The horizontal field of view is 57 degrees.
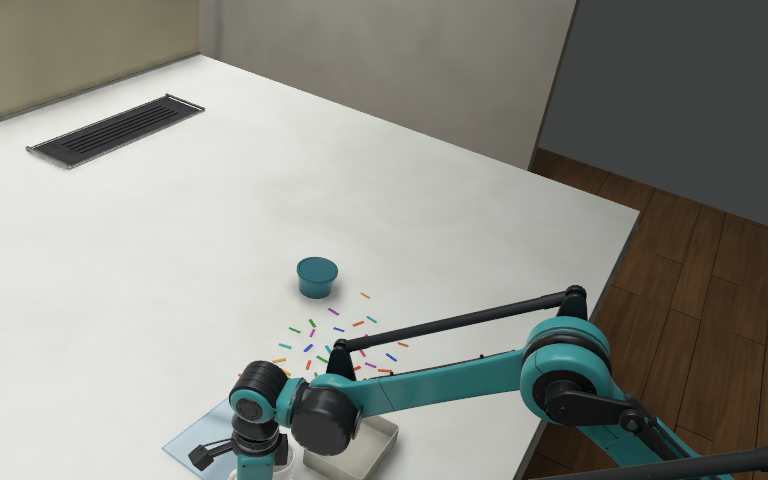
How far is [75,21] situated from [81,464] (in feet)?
5.610

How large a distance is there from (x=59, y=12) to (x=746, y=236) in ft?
11.697

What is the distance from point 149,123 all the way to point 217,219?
2.057 ft

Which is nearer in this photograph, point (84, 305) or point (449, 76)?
point (84, 305)

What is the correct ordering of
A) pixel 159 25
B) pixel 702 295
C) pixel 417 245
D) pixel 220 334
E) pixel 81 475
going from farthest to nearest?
pixel 702 295 → pixel 159 25 → pixel 417 245 → pixel 220 334 → pixel 81 475

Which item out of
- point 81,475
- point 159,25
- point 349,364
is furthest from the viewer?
point 159,25

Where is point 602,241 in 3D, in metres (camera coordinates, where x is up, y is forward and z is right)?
(-0.005, 2.252, 0.689)

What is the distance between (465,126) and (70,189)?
2606 mm

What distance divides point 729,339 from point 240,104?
231.6 cm

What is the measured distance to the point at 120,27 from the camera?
8.658ft

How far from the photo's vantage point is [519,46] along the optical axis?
151.37 inches

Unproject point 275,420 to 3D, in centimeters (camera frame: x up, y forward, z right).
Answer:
(-24.2, 95.7, -14.5)

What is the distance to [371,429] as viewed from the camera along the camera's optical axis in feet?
4.808

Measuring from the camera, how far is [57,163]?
85.10 inches

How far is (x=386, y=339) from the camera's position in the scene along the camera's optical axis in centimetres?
94.9

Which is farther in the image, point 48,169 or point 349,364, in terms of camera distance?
point 48,169

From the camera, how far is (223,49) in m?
4.801

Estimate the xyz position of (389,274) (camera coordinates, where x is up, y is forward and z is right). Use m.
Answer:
(-0.094, 1.935, 0.015)

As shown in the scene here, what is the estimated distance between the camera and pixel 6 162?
2.124 m

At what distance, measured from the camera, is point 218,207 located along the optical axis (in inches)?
82.23

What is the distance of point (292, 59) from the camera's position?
4.573 metres

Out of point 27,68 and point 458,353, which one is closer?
point 458,353

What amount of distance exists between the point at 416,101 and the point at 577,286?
139.79 inches
